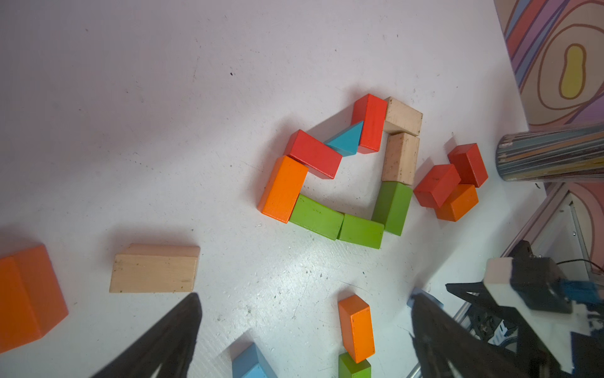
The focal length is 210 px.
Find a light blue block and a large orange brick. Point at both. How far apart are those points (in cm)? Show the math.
Light blue block: pixel (344, 142), depth ≈ 23.6 cm
Large orange brick: pixel (355, 314), depth ≈ 24.8 cm
Difference in the image plane ≈ 18.7 cm
Depth difference = 24.8 − 23.6 = 1.2 cm
Straight-line distance = √(difference in the image plane² + depth difference²) = √(18.7² + 1.2²) = 18.7 cm
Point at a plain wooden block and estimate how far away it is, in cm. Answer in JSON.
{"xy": [149, 268], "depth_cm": 17.3}
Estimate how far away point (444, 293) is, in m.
0.341
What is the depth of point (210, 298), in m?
0.215
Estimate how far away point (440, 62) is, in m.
0.328
